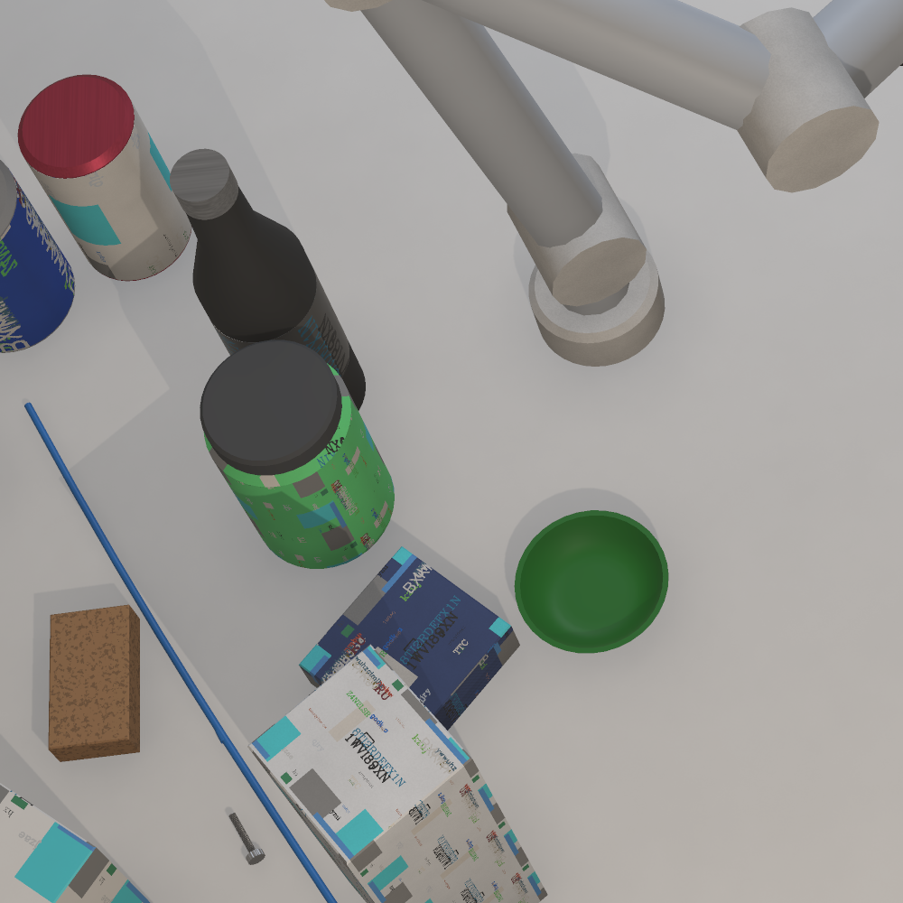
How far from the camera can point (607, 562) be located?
4.883ft

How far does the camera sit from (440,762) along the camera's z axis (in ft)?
4.082

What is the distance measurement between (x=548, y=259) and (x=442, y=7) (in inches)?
10.51

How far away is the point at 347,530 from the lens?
4.882 feet

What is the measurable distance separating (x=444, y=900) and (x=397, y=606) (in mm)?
193

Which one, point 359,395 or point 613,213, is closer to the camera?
point 613,213

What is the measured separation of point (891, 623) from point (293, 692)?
315 millimetres

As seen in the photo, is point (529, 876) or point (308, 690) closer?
point (529, 876)

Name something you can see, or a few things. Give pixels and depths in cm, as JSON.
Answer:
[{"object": "bottle", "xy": [256, 271], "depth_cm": 141.9}]

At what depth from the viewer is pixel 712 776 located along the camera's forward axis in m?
1.429

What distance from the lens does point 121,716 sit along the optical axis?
58.48 inches

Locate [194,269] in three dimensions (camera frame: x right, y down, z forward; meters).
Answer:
(-0.131, -0.093, 1.444)

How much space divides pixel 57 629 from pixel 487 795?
1.088ft

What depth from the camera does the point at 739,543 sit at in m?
1.483

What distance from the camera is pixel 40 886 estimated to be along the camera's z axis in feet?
4.286

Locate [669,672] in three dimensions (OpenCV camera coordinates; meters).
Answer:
(0.112, 0.114, 1.459)

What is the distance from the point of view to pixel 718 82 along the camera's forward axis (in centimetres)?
120.7
